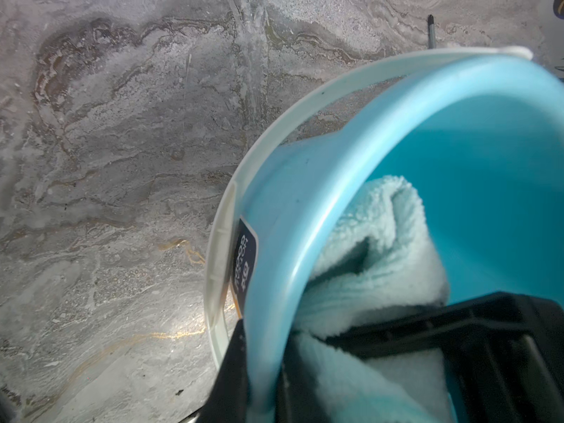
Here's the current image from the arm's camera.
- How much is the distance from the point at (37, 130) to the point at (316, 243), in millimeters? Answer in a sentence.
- The distance separating the point at (37, 130) and the point at (316, 243) is roughly 275 millimeters.
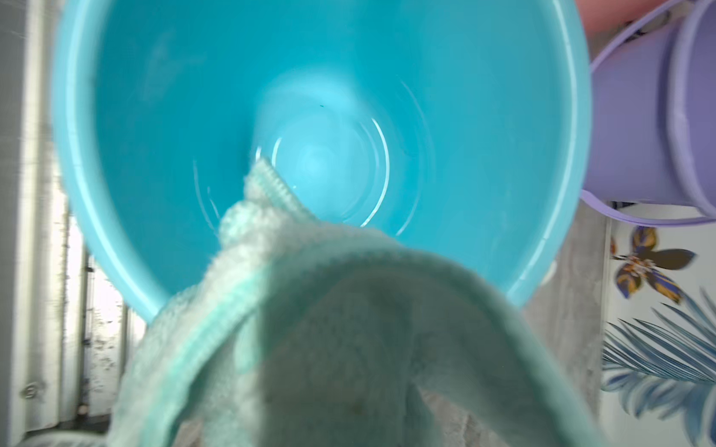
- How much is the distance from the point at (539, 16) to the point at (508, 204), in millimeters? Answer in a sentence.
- The distance separating the point at (539, 16) and the point at (508, 204) is roughly 91 millimeters.
